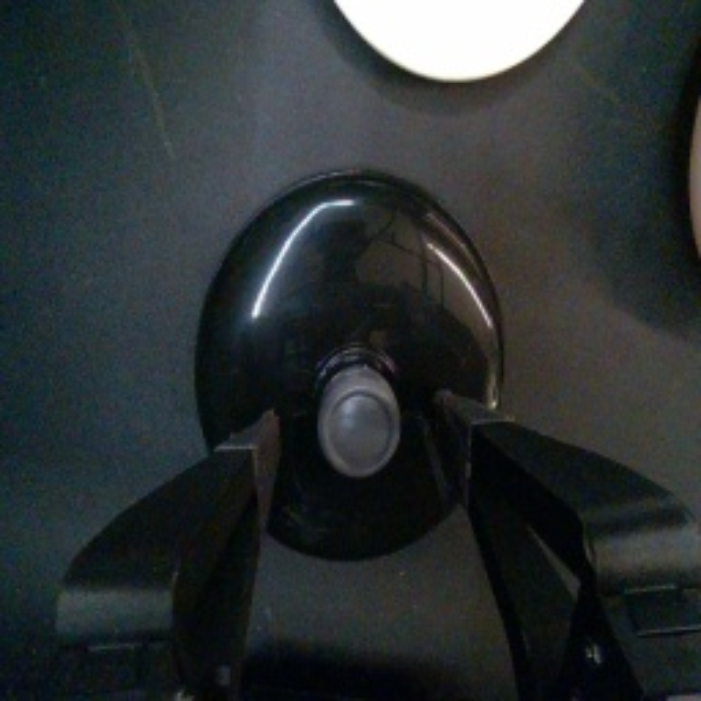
Q1. Depth of the spot at pixel column 354, row 264 from the viewer? (Unit: centimetres) Answer in JSON.
A1. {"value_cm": 14.0}

Q2. Looking at this photo, what's the depth of the spot at pixel column 97, row 612? (Unit: centimetres) Answer in JSON.
A2. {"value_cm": 6.9}

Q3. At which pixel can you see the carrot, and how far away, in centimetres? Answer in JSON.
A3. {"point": null, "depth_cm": null}

Q4. Give a pixel on a pot lid, and its distance along the optical axis in centimetres. Answer in JSON.
A4. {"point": [310, 275], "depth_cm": 14.0}

